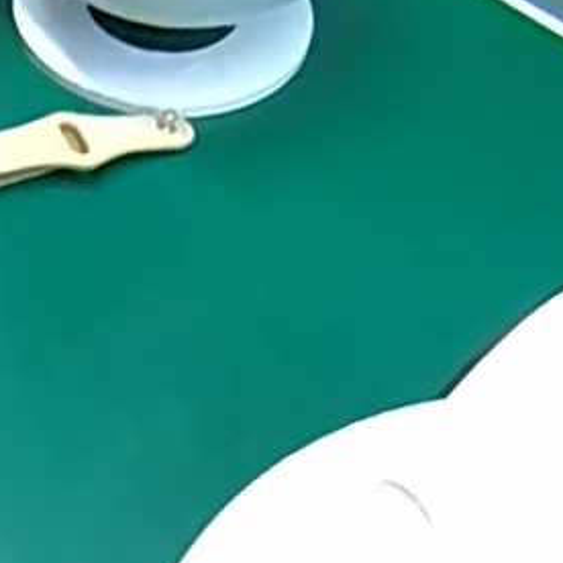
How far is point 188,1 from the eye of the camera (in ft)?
0.987

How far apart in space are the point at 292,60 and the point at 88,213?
7.6 cm

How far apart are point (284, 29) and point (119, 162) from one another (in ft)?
0.215

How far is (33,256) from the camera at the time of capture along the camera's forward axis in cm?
31.0

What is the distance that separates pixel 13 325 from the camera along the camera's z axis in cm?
31.2

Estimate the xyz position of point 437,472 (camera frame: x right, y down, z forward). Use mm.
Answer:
(15, 18, 125)

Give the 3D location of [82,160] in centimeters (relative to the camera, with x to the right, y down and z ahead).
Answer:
(-5.0, -3.0, 31.1)

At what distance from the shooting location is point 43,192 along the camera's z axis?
309 millimetres

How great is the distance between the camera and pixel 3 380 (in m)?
0.315

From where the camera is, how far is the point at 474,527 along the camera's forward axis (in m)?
0.124

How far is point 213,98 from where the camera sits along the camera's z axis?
34.2 cm

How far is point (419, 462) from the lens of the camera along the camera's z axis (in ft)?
0.410

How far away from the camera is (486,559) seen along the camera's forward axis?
12.4 centimetres

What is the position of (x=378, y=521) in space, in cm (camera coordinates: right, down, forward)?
(0.9, 2.3, 12.6)
